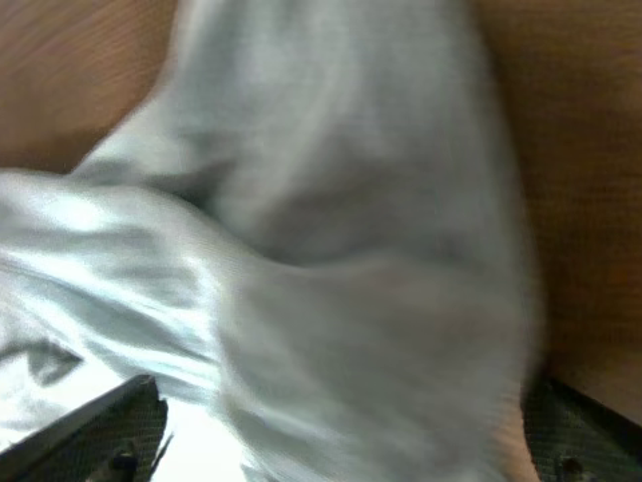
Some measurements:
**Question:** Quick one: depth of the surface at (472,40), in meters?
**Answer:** It's 0.083 meters away.

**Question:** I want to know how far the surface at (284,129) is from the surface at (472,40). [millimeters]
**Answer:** approx 46 millimeters

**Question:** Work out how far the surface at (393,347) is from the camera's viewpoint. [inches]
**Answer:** It's about 4.0 inches away.

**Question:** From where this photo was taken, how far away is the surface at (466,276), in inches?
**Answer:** Roughly 3.6 inches.

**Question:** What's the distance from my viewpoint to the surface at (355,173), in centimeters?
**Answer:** Roughly 9.7 centimeters from the viewpoint.

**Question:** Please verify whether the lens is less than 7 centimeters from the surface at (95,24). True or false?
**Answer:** False.

